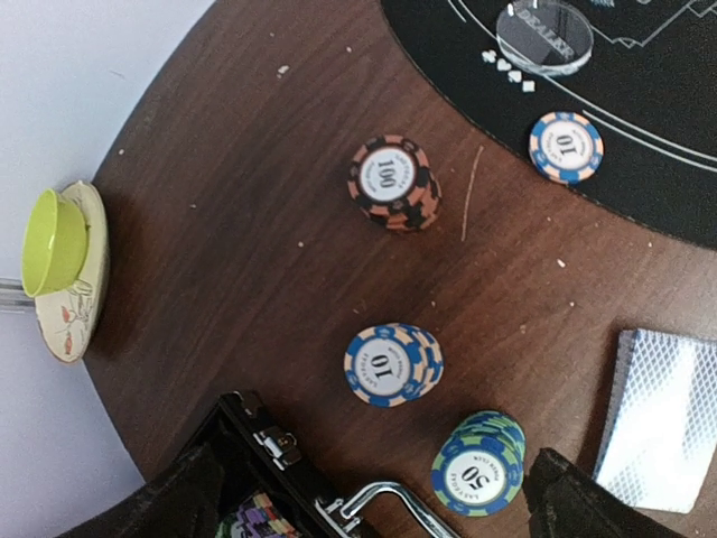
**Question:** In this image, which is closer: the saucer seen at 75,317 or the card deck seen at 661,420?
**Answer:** card deck

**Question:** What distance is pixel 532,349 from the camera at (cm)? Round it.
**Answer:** 18

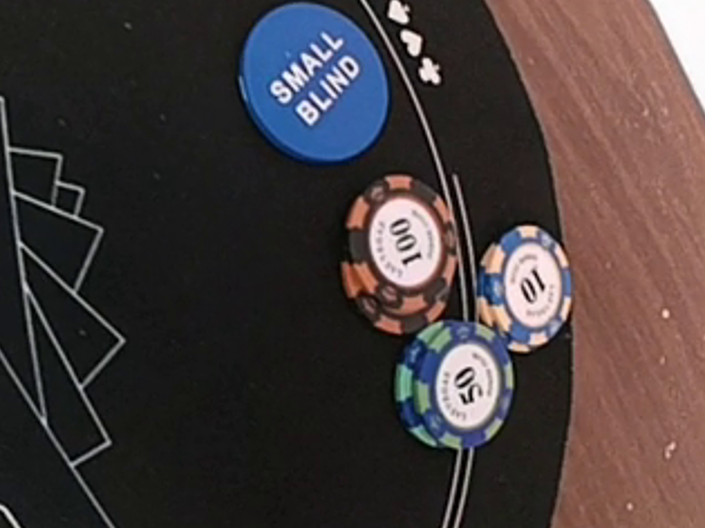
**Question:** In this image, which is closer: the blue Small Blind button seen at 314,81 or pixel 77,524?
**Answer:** pixel 77,524

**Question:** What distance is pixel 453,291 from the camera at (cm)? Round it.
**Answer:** 24

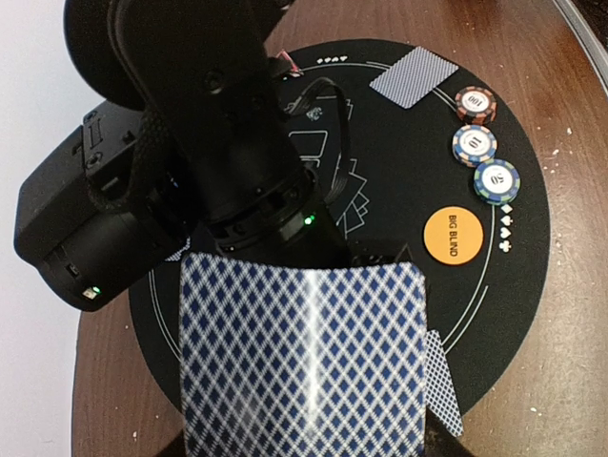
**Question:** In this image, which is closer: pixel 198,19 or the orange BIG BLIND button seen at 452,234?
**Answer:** pixel 198,19

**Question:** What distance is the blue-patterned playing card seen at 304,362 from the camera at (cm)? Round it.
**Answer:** 6

